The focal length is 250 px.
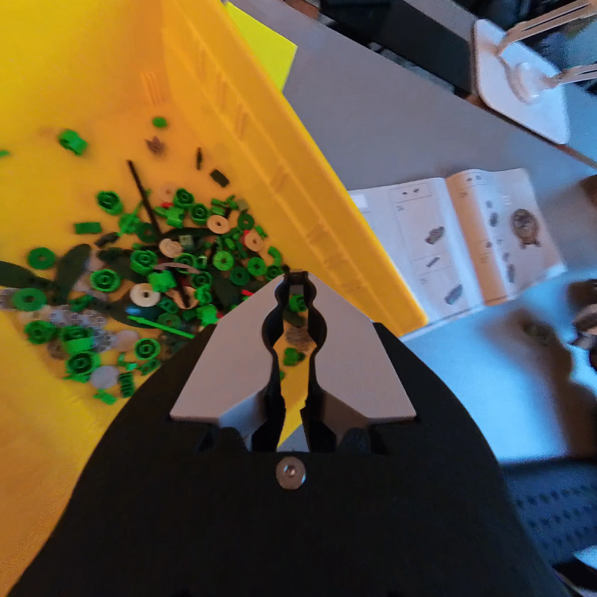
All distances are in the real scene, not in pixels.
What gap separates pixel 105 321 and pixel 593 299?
668mm

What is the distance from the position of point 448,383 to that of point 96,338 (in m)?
0.337

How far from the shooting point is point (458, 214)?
0.324 metres

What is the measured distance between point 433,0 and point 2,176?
58.9 centimetres

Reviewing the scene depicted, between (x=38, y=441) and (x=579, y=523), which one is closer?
(x=38, y=441)

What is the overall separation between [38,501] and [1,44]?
0.231 m

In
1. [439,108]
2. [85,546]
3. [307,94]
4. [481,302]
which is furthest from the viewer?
[439,108]

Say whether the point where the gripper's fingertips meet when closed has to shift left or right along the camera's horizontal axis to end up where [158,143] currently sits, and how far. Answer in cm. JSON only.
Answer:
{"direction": "left", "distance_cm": 11.2}

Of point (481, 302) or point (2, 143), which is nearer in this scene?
point (2, 143)

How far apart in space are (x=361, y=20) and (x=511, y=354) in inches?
18.62

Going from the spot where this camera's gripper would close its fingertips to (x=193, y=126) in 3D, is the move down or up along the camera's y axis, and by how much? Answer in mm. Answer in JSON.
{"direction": "up", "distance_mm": 132}

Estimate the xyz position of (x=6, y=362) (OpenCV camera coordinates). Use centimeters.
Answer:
(-16.7, 3.7, 14.3)

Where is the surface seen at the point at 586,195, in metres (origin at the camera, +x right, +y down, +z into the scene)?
(0.523, -0.188, 0.454)

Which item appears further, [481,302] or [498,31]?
[498,31]

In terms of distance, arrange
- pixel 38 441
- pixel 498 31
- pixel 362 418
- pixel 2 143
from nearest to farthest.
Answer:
pixel 362 418 → pixel 38 441 → pixel 2 143 → pixel 498 31

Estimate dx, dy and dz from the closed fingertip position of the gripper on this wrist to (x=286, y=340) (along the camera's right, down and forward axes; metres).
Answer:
(-0.010, 0.052, 0.073)

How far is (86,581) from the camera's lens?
0.038 m

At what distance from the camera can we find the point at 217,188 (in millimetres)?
218

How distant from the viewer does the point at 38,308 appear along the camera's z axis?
164 mm

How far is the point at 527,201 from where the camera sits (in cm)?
38.8

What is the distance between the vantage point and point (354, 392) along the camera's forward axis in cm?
7.0

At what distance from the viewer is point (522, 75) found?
0.412 meters

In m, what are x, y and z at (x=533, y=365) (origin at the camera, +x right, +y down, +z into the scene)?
(0.319, 0.091, 0.340)

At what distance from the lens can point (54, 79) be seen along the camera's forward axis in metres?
0.157

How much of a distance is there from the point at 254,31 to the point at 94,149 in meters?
0.214

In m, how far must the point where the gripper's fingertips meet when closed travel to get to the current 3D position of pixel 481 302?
0.286

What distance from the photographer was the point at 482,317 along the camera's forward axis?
1.048 ft
